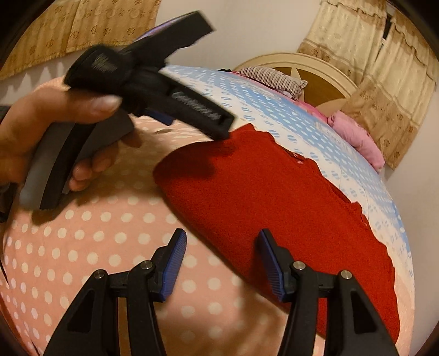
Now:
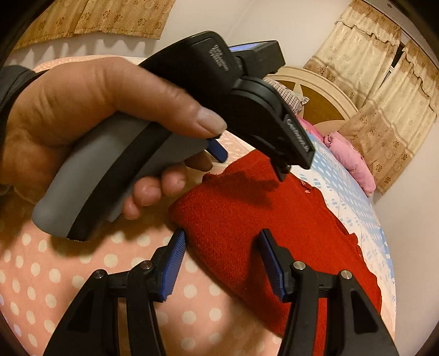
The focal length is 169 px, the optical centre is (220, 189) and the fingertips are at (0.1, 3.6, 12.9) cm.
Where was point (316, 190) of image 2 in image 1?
[310, 161]
